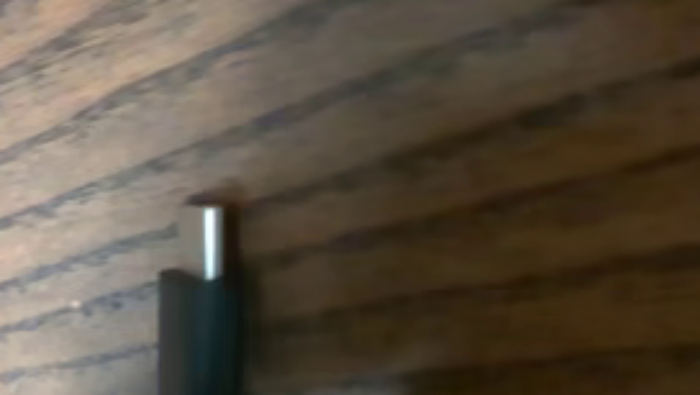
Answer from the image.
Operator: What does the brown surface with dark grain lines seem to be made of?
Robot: Wood or wood-look material
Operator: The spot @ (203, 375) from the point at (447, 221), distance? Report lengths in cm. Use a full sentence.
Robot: A string stretched from the spot @ (203, 375) to the point at (447, 221) would measure 2.8 cm.
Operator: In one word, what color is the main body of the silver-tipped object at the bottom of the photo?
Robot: Black
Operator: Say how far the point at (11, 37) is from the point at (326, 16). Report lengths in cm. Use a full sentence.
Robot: The distance separating the point at (11, 37) and the point at (326, 16) is roughly 3.8 cm.
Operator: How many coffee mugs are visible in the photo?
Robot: There are no coffee mugs visible.
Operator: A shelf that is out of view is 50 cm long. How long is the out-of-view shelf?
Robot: 50 cm
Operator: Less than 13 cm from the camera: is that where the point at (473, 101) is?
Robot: Yep
